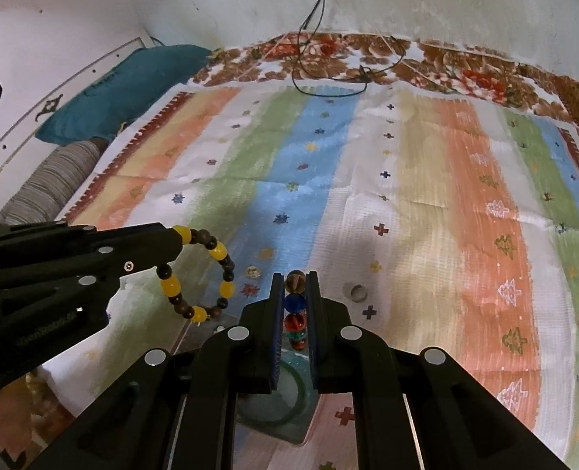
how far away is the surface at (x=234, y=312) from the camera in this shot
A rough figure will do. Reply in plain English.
Approximately 303 mm.
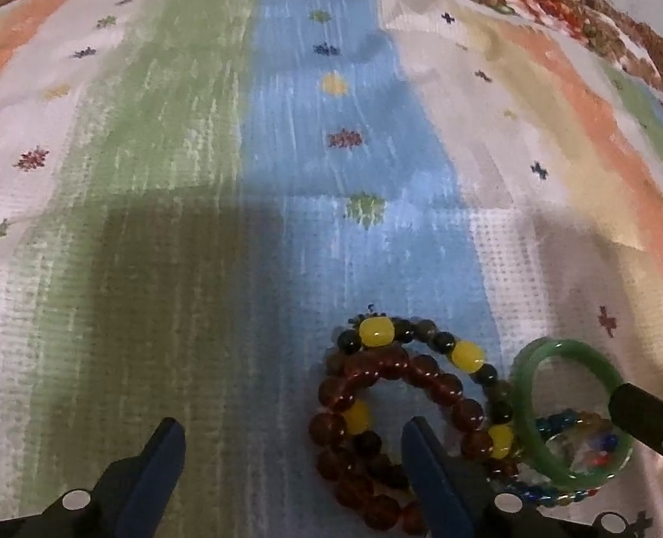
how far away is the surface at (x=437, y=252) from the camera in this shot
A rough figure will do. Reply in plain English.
Approximately 182 mm.
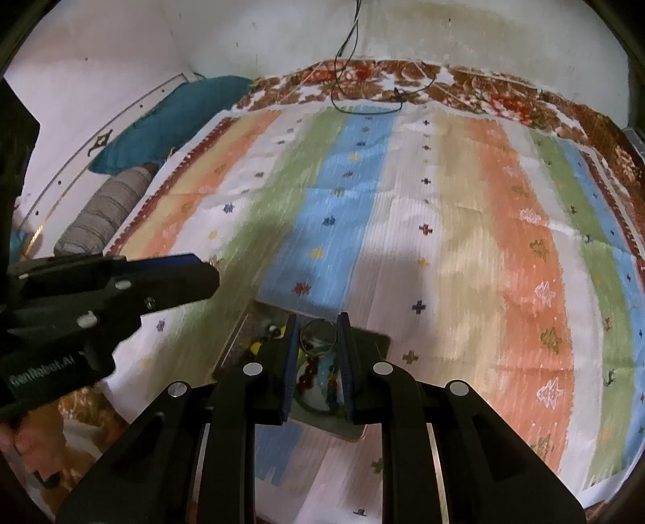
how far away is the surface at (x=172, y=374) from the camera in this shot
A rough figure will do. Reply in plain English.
Approximately 252 mm.
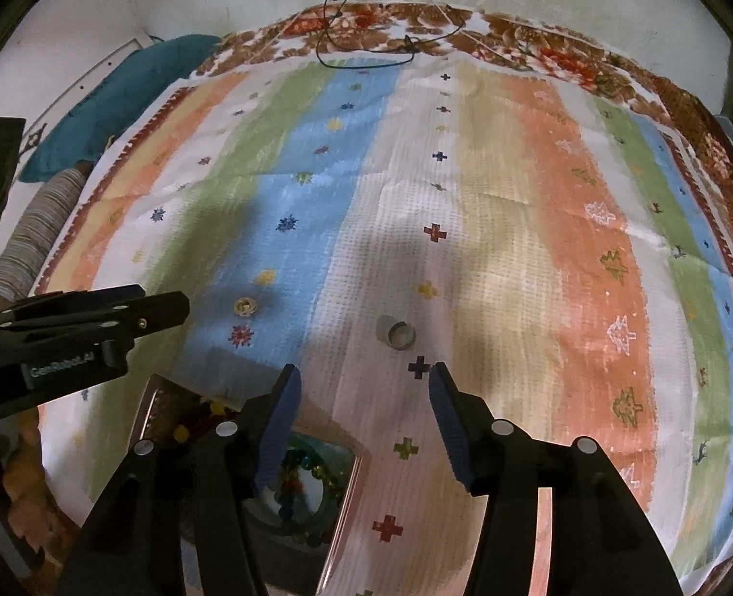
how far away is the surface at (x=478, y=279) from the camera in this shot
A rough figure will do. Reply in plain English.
Approximately 222 mm.
